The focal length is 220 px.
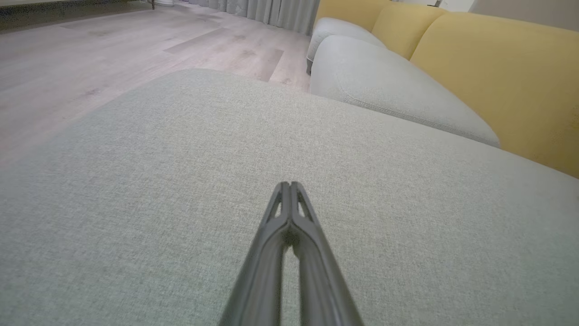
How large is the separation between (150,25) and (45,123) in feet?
5.129

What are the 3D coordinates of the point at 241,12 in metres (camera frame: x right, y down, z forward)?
(-0.683, -2.295, 3.112)

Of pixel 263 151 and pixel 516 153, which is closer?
pixel 263 151

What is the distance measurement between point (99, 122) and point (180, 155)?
0.380 feet

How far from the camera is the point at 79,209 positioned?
6.34 inches

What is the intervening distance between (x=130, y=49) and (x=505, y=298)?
1.868 metres

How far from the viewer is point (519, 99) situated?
2.216ft

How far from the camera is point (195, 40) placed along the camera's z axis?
69.58 inches

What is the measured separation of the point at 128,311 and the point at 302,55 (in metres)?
2.492

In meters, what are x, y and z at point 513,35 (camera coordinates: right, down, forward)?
(0.821, -0.502, 0.754)

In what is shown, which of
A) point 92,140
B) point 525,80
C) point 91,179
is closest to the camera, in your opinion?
point 91,179

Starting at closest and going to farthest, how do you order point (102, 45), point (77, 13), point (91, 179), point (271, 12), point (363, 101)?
point (91, 179) < point (363, 101) < point (102, 45) < point (77, 13) < point (271, 12)

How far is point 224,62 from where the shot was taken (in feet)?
5.037

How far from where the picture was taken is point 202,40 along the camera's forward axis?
1.797 meters

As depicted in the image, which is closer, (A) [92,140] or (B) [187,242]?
(B) [187,242]

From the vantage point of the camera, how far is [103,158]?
200mm

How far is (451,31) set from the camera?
3.635 ft

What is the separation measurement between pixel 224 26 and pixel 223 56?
3.459ft

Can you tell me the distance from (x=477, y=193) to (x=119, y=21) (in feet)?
8.038

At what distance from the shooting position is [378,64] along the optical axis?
0.870m

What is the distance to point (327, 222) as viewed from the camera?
0.197 m

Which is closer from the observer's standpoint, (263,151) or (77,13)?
(263,151)

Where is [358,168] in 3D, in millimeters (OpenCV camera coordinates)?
(81, -5, 259)
